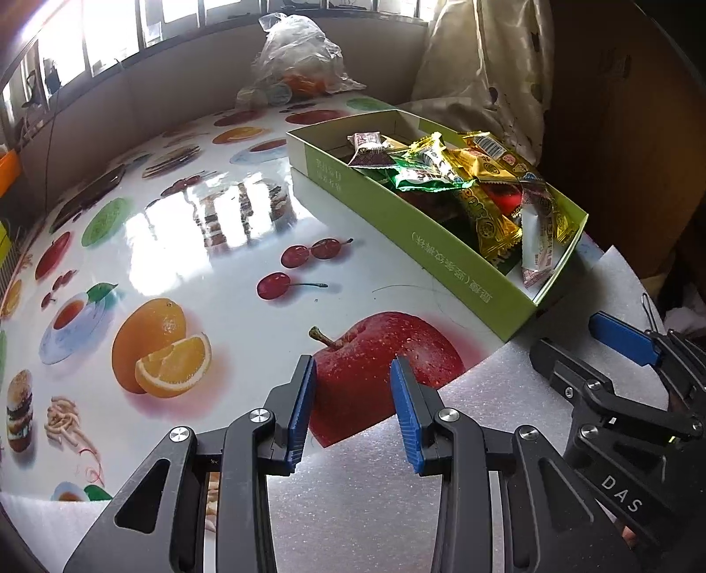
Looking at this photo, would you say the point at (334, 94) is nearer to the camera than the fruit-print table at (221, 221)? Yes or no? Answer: No.
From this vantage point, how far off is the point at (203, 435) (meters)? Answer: About 0.069 meters.
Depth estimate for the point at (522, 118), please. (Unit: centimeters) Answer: About 43.5 centimeters.
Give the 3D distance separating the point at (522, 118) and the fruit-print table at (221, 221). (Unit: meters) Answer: About 0.661 meters.
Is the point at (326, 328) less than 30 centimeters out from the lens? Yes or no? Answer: Yes.
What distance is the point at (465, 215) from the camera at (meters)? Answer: About 0.176 meters.
